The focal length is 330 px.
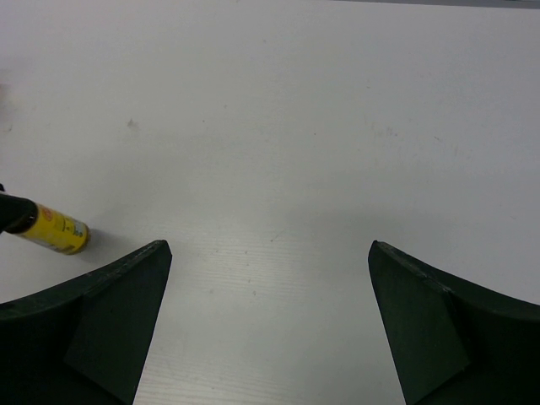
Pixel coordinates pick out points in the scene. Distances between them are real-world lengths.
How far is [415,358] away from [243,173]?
37.2 cm

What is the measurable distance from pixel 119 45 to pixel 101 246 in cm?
33.5

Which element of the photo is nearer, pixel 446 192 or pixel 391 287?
pixel 391 287

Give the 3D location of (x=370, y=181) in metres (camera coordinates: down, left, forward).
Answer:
(-0.026, -0.136, 0.437)

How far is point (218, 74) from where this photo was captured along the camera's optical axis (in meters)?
0.51

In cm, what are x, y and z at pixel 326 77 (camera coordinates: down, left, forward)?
(-18.5, -8.9, 49.4)

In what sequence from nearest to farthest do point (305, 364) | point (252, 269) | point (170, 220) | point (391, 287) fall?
point (391, 287) < point (305, 364) < point (252, 269) < point (170, 220)

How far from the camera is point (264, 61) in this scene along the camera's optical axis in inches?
20.11

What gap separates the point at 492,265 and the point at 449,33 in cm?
35.4

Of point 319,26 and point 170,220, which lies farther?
point 319,26

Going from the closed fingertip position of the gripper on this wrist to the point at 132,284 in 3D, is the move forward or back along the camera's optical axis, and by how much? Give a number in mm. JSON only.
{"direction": "back", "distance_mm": 38}

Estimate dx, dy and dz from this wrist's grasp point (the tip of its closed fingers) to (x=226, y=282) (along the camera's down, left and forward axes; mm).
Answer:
(79, 50, 260)

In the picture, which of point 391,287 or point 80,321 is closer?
point 80,321

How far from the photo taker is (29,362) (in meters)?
0.07

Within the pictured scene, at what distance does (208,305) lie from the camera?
401 mm

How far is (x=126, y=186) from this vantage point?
45.8cm

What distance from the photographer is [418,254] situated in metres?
0.40

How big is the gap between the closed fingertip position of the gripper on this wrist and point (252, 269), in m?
0.27

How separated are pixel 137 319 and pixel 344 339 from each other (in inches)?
12.57

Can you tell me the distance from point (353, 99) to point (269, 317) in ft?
1.05

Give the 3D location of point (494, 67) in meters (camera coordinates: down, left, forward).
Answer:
(-0.196, -0.333, 0.482)

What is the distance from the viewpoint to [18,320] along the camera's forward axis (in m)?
0.06

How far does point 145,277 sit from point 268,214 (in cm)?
31.4

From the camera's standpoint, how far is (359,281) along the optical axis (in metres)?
0.40

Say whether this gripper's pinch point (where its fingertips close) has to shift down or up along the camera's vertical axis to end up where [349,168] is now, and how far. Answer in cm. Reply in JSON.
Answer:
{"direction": "up", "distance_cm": 6.5}

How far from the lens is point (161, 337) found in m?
0.39

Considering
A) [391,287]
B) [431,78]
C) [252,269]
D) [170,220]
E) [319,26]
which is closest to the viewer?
[391,287]
